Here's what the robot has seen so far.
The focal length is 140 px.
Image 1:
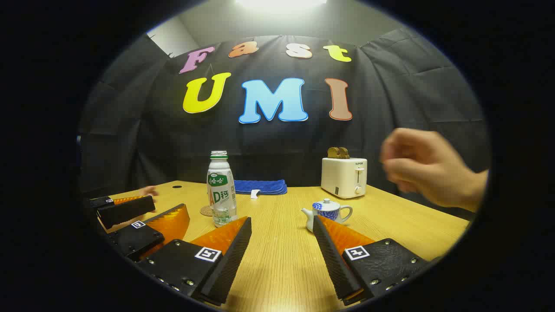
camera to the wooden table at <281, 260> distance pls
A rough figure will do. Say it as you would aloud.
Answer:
Seventeen centimetres.
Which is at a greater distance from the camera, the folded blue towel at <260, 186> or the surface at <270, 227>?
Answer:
The folded blue towel at <260, 186>.
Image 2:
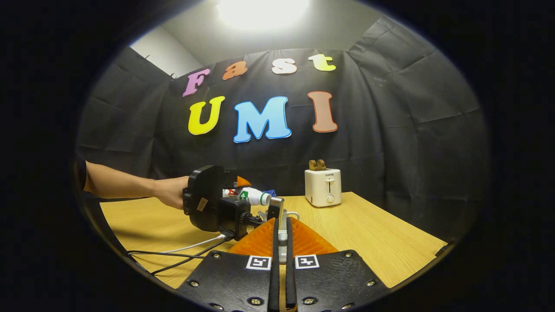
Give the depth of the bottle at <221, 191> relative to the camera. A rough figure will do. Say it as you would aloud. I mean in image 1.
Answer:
Twenty-six centimetres.
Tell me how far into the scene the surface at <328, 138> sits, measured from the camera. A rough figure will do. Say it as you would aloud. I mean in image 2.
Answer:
Seventy-seven centimetres.
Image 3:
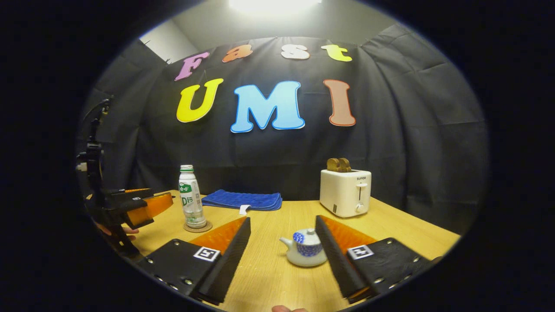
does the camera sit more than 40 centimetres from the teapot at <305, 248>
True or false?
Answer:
False.
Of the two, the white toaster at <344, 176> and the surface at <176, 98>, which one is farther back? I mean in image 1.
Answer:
The surface at <176, 98>.
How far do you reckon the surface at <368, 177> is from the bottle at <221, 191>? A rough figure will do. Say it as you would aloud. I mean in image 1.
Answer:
Seventy-six centimetres.
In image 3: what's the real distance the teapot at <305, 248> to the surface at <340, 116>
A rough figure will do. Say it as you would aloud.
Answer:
Sixty-seven centimetres.
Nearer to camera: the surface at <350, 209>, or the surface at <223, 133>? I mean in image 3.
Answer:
The surface at <350, 209>.
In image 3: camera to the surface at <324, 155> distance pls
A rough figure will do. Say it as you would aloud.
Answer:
Sixty-three centimetres.
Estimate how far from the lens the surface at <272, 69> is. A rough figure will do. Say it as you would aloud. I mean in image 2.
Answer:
Eighty-seven centimetres.
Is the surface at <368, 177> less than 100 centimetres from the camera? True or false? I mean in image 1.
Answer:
True.
